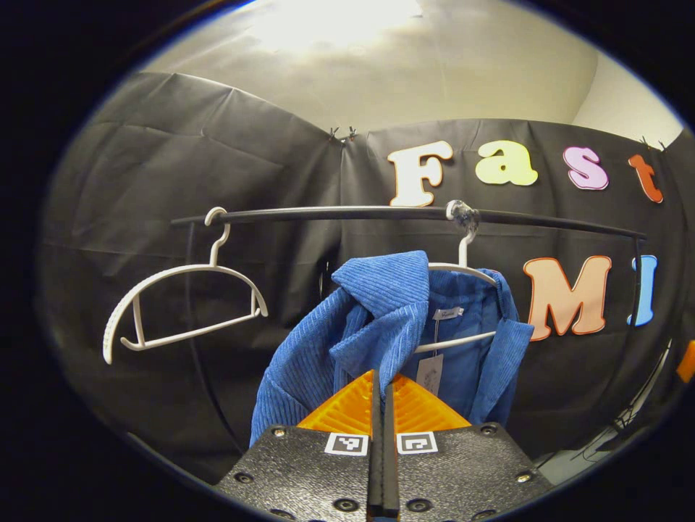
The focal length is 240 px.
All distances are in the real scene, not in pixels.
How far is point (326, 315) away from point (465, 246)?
17.6 cm

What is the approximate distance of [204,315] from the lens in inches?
20.12

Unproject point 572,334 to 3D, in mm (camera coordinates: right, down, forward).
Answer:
(636, 245, 395)

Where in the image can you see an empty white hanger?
(179, 308)

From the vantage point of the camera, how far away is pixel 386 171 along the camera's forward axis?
34.85 inches

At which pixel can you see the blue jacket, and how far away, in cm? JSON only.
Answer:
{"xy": [382, 326], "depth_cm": 14.8}

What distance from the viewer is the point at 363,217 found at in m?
0.256

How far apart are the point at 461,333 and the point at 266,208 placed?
684mm

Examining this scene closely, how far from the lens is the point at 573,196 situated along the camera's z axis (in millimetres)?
436

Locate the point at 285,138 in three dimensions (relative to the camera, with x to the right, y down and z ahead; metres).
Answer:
(-0.258, -0.535, 0.763)

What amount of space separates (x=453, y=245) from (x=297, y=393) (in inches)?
26.41

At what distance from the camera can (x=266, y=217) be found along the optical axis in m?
0.270

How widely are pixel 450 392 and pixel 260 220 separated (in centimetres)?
34.4

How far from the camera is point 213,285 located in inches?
21.43

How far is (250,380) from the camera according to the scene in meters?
0.578

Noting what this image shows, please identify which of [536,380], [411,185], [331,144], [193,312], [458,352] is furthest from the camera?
[331,144]

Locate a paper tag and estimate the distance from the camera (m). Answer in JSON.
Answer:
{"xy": [429, 373], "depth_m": 0.227}

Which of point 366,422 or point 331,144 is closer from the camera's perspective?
point 366,422

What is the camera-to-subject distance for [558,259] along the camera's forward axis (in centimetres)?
45.3

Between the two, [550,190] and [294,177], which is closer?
[550,190]
